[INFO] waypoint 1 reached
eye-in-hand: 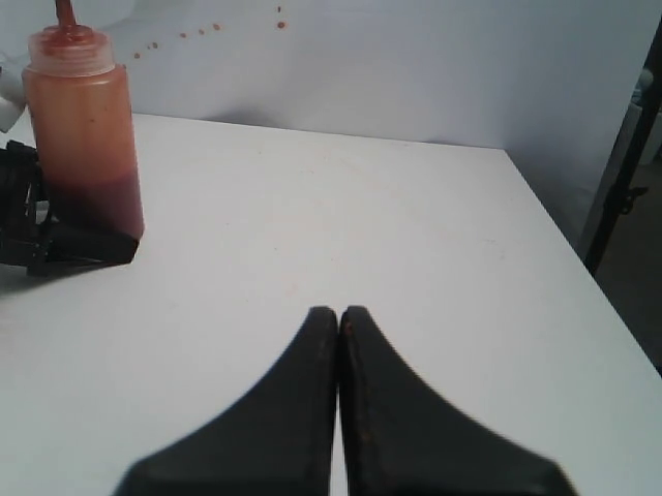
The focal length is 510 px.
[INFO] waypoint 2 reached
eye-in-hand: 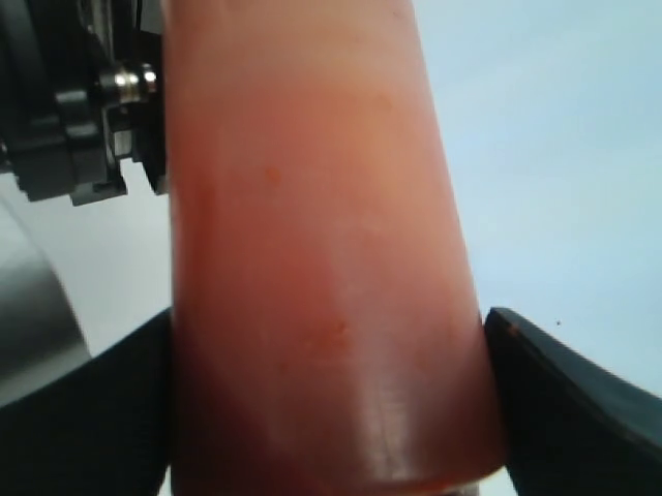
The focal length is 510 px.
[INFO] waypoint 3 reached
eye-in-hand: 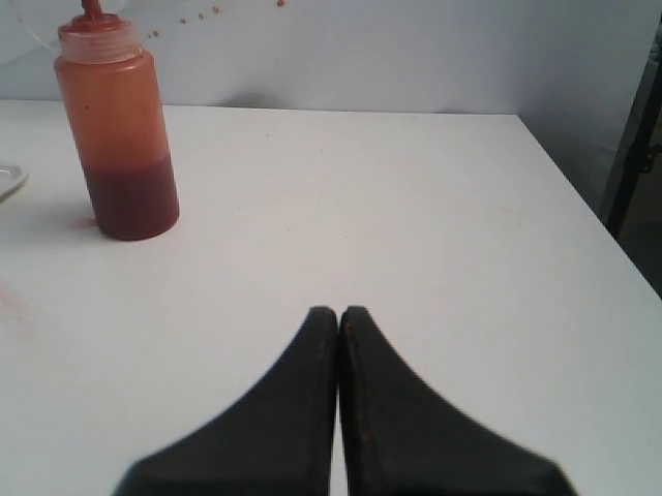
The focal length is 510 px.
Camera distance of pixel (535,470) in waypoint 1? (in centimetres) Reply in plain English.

Seen from the camera, pixel (535,470) in waypoint 1 lies at a depth of 5.3 cm.

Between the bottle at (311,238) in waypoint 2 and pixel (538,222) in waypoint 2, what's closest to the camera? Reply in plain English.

In the comparison between the bottle at (311,238) in waypoint 2 and pixel (538,222) in waypoint 2, the closer to the camera is the bottle at (311,238) in waypoint 2.

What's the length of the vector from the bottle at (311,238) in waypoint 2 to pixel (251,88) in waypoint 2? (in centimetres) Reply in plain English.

A string stretched from the bottle at (311,238) in waypoint 2 to pixel (251,88) in waypoint 2 would measure 3.5 cm.

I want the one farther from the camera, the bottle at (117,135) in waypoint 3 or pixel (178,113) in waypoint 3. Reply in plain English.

Depth comparison of the bottle at (117,135) in waypoint 3 and pixel (178,113) in waypoint 3: the farther is pixel (178,113) in waypoint 3.

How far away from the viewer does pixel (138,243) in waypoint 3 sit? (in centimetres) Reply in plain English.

The scene depth at pixel (138,243) in waypoint 3 is 43.9 cm.

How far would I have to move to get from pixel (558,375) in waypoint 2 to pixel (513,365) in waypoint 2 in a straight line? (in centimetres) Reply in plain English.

The Euclidean distance from pixel (558,375) in waypoint 2 to pixel (513,365) in waypoint 2 measures 1.4 cm.

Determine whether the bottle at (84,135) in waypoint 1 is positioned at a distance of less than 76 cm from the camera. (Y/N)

Y

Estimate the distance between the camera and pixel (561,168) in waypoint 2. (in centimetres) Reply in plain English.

The distance between the lens and pixel (561,168) in waypoint 2 is 43.2 cm.

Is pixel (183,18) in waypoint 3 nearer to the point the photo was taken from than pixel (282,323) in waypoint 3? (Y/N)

N

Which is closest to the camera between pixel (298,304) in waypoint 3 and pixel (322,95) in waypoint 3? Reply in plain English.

Of pixel (298,304) in waypoint 3 and pixel (322,95) in waypoint 3, the lower depth value goes to pixel (298,304) in waypoint 3.

